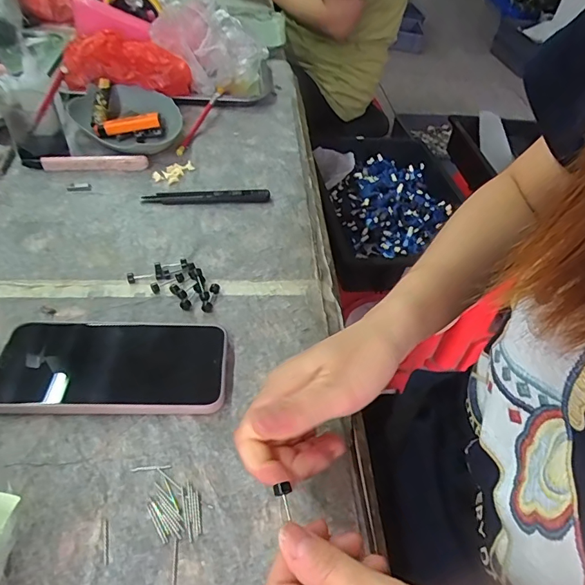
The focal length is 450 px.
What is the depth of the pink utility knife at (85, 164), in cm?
54.1
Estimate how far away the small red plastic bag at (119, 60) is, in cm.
65.8
